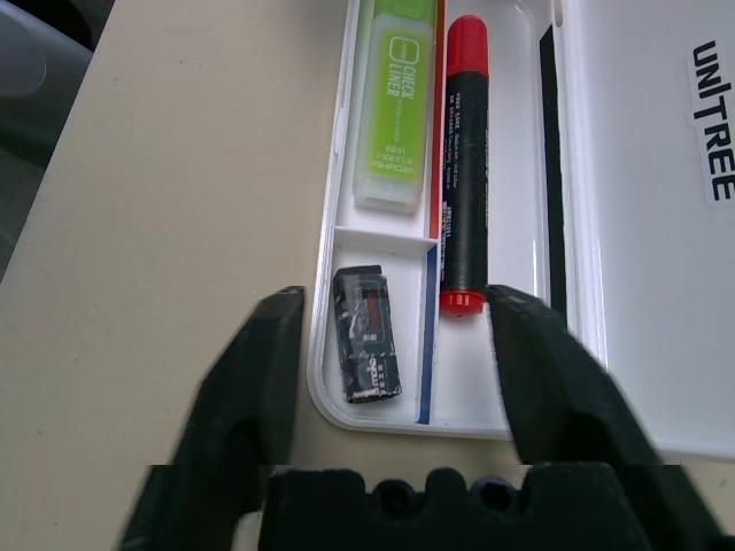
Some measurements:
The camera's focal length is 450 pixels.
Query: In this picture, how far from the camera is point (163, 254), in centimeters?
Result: The z-distance from the camera to point (163, 254) is 15.3 centimeters.
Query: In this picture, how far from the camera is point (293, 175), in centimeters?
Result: The z-distance from the camera to point (293, 175) is 16.9 centimeters.
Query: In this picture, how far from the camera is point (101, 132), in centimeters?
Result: The z-distance from the camera to point (101, 132) is 16.1 centimeters.
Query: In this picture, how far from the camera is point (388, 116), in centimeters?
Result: The z-distance from the camera to point (388, 116) is 16.8 centimeters.
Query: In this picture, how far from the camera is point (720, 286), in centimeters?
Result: The z-distance from the camera to point (720, 286) is 12.1 centimeters.
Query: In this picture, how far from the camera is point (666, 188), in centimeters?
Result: The z-distance from the camera to point (666, 188) is 14.2 centimeters.
